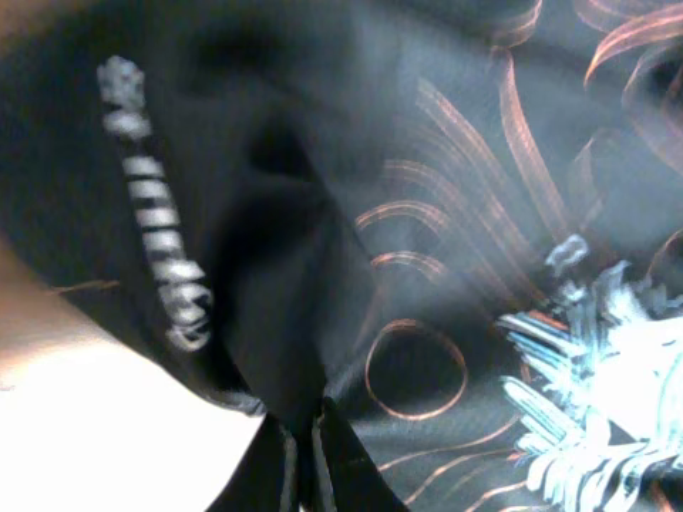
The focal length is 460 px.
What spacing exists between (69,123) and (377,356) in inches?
4.61

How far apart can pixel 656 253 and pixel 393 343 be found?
0.425 ft

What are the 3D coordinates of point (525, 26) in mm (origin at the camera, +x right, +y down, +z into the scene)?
(63, -79, 164)

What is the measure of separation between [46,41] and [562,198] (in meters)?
0.18

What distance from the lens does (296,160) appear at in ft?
0.46

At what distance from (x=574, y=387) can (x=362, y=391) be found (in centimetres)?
9.9

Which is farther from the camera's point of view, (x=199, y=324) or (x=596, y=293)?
(x=596, y=293)

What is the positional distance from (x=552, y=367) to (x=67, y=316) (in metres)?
0.18

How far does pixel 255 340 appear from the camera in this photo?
5.43 inches

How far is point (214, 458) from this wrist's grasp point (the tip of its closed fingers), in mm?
54

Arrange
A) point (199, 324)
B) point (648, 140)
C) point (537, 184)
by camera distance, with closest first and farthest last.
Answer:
point (199, 324), point (537, 184), point (648, 140)

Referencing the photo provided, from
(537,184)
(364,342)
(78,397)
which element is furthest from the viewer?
(537,184)

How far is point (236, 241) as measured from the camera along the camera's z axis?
0.446ft

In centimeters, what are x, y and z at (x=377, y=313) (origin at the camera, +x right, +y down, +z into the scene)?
(1.2, 2.0, 15.9)

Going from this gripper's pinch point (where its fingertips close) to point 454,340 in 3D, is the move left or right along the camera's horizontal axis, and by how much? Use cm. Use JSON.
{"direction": "right", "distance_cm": 4.9}

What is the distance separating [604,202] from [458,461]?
0.386ft

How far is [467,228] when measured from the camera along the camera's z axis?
168 millimetres

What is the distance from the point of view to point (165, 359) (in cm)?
12.9

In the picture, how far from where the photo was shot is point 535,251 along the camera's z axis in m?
0.18

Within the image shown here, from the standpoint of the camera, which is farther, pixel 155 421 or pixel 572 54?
pixel 572 54

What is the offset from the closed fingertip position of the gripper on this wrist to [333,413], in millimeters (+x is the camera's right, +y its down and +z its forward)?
(7, -6, -12)

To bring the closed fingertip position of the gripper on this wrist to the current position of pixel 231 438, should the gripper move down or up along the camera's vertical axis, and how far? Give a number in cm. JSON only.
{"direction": "down", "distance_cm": 2.0}

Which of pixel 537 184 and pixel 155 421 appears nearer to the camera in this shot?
pixel 155 421

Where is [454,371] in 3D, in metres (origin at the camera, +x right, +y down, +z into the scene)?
(0.041, 0.042, 0.173)

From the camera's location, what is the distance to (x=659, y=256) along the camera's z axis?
8.23 inches

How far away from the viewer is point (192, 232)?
0.13m

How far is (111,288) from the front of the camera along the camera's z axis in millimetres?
121
